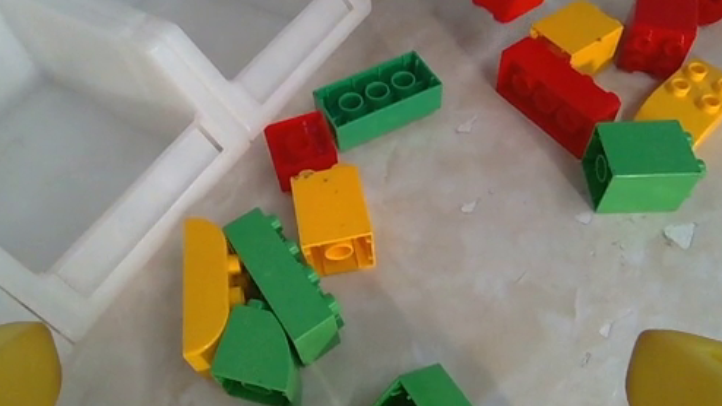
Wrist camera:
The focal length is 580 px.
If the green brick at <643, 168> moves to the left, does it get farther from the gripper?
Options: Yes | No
No
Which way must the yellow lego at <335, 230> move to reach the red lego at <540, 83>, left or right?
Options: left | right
right
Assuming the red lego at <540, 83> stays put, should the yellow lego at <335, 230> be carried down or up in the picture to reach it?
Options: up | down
up
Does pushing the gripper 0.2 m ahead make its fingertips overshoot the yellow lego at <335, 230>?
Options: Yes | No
Yes
